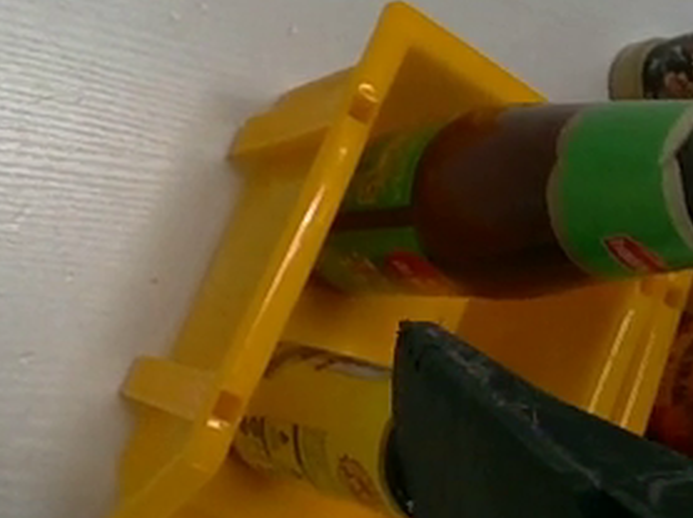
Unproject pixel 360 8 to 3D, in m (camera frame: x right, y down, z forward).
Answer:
(0.004, -0.092, 0.365)

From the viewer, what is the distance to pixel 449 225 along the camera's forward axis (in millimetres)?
262

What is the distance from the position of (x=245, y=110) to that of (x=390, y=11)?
0.260 feet

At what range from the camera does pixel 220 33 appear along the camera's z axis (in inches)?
13.26

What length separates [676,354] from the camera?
14.27 inches

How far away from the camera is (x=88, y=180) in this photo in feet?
1.022

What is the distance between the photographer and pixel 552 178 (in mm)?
235

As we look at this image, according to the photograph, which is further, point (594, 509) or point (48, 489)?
point (48, 489)

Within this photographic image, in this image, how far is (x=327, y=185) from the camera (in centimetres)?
26.6

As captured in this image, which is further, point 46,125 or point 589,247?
point 46,125

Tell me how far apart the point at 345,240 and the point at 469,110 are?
0.056 m

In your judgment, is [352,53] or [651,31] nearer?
[352,53]

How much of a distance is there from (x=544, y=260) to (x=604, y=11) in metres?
0.214

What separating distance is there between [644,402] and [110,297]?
167 millimetres

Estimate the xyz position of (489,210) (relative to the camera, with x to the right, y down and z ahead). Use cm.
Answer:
(3.4, -1.2, 25.0)

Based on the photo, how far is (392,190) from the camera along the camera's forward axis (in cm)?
27.8

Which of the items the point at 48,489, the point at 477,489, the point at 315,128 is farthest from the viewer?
the point at 48,489

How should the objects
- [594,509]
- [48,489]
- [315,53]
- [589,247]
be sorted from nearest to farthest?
[594,509] → [589,247] → [48,489] → [315,53]

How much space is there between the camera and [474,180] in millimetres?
255

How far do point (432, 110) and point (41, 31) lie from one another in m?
0.127

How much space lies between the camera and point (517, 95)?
298 mm

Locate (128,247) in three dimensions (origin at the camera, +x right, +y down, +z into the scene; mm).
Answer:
(-72, -4, 318)

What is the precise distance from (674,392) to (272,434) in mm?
147
